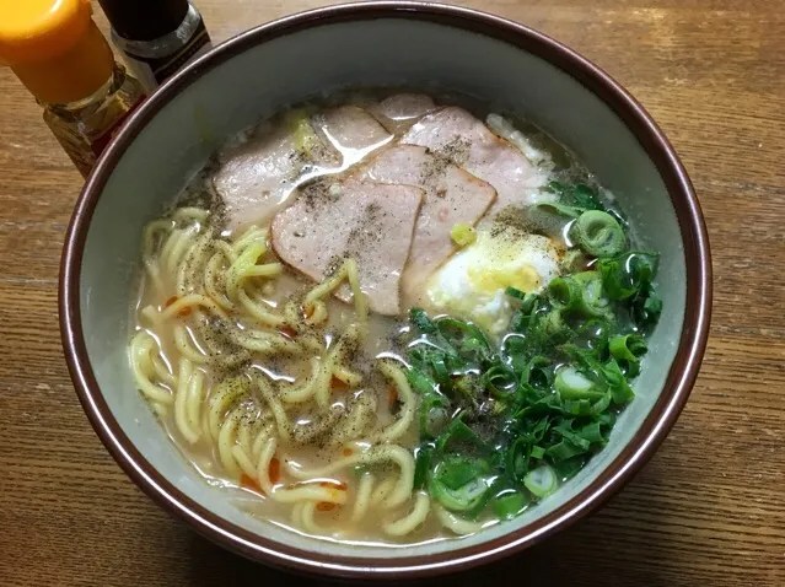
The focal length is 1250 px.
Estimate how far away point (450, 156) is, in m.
0.378
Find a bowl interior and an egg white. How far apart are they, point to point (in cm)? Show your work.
Bowl interior: at (315, 74), depth: about 38.2 cm
Egg white: at (493, 276), depth: about 35.4 cm
Offset in the image plane: about 8.1 cm
Depth offset = 38.2 - 35.4 = 2.8 cm
Distance = sqrt(offset in the image plane^2 + depth offset^2) = sqrt(8.1^2 + 2.8^2) = 8.6 cm
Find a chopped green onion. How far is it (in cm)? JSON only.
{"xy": [598, 233], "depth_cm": 35.8}
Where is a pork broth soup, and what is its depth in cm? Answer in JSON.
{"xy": [391, 318], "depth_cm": 35.6}
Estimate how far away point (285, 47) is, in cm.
36.8
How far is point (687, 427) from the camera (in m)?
0.355
